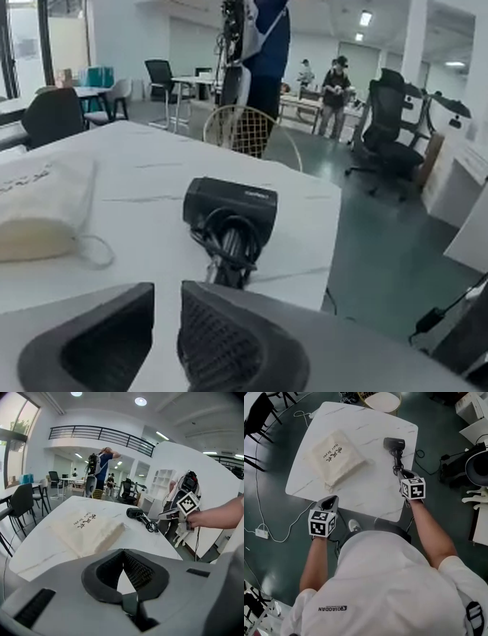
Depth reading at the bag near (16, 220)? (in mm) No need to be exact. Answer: 168 millimeters
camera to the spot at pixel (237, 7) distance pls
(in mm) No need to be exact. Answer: 1125 millimeters
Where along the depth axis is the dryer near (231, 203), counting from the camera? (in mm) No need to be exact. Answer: 274 millimeters
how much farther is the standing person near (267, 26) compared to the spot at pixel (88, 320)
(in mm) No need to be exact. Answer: 1120 millimeters
